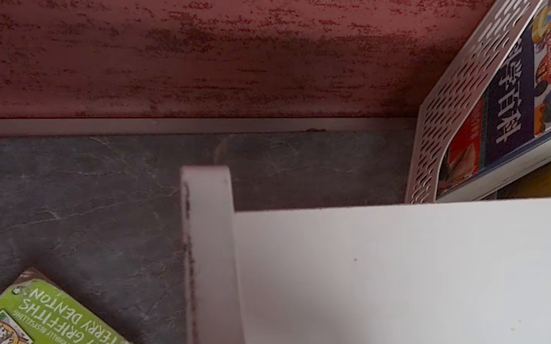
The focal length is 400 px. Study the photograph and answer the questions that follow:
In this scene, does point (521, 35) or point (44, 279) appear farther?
point (521, 35)

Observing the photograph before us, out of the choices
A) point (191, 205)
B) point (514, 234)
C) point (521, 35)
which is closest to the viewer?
point (191, 205)

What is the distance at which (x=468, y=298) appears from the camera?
12.1cm

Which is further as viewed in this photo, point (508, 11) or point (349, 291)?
point (508, 11)

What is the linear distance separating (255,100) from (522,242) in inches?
18.17

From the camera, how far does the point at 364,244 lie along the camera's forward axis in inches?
4.91

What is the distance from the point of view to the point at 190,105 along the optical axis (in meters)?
0.562

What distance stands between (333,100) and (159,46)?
23.9cm

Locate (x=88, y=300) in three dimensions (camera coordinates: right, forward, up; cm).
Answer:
(-19.1, 42.9, -12.8)

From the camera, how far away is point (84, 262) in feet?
1.468

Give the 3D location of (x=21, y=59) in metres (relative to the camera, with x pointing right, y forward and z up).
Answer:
(-0.255, 0.469, 0.102)

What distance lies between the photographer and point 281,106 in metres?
0.585

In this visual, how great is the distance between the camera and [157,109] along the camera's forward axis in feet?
1.834

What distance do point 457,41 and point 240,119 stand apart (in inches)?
11.89

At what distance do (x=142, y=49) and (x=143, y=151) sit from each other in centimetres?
10.9

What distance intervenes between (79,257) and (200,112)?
229mm

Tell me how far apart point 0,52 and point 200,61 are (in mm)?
190

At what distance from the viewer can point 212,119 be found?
57.1 cm

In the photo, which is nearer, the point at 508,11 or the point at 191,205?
the point at 191,205

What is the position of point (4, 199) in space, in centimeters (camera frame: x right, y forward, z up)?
(-28.4, 46.8, -3.2)

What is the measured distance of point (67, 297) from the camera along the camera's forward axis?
1.300ft

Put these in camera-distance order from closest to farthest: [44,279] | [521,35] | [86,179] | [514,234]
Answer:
1. [514,234]
2. [44,279]
3. [521,35]
4. [86,179]

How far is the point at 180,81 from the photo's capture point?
521mm
